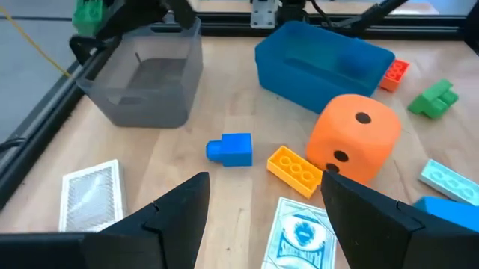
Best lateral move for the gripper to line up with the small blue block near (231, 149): left.
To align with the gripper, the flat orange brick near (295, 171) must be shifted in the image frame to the left.
